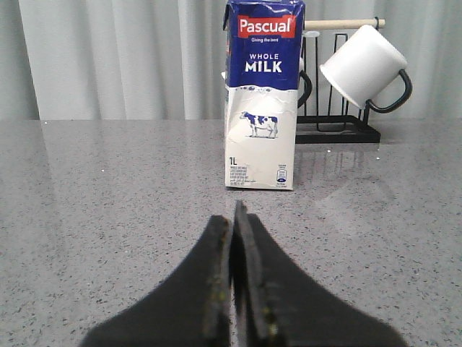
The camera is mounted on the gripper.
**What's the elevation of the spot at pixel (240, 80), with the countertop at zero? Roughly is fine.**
It's 12 cm up.

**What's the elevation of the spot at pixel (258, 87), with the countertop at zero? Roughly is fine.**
Its height is 11 cm.

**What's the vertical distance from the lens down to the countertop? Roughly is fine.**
It's 17 cm up.

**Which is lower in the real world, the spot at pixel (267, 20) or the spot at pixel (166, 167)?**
It's the spot at pixel (166, 167).

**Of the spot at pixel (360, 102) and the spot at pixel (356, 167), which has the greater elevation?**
It's the spot at pixel (360, 102).

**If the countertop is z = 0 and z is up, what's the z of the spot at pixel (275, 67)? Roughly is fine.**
Its height is 13 cm.

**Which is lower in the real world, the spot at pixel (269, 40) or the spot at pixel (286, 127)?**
The spot at pixel (286, 127) is lower.

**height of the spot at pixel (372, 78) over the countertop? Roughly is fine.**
It's 10 cm up.

